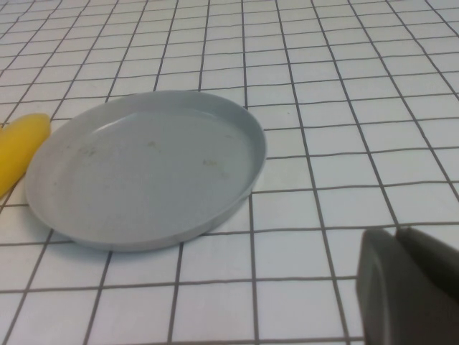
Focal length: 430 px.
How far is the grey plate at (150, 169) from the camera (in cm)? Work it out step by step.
Actual span ≈ 17.6 cm
Edges: (26, 186), (265, 156)
Apparent span = √((265 - 26)² + (186 - 156)²) = 241 px
Depth = focal length · actual span / apparent span = 430 · 17.6 / 241 = 31.4 cm
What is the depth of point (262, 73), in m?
0.441
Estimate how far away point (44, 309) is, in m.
0.254
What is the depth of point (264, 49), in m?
0.480
